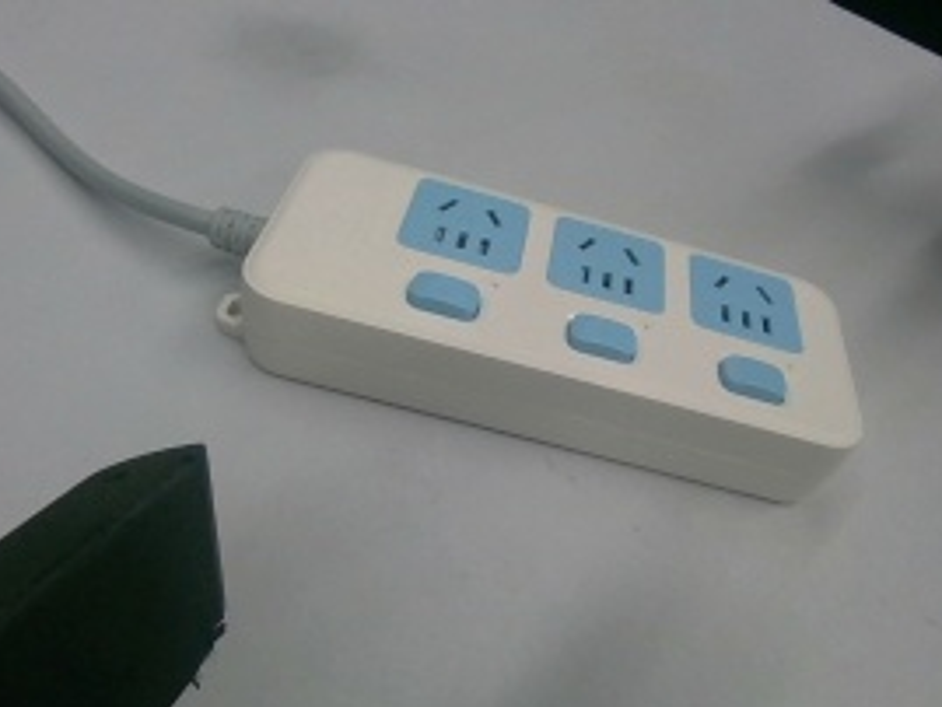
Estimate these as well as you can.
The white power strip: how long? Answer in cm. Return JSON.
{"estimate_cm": 16.5}
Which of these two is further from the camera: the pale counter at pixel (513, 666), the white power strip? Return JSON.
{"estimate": "white power strip"}
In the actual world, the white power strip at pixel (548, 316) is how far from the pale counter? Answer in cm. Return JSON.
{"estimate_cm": 8.8}
